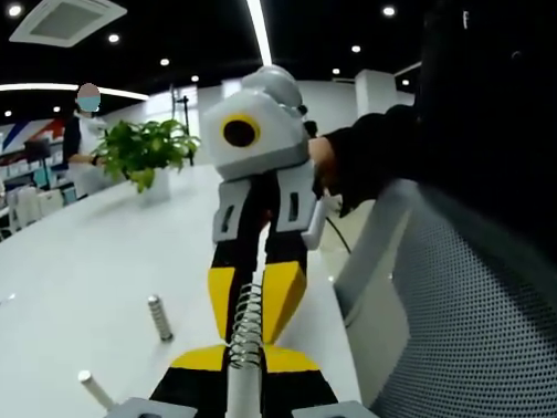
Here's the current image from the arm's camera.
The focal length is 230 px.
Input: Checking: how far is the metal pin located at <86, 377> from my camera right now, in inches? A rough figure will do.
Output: 5 inches.
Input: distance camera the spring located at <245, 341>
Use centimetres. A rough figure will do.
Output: It's 12 centimetres away.
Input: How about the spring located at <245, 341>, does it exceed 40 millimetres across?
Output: Nope
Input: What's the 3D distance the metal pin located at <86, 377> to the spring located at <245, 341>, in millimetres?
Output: Straight line: 123 millimetres.
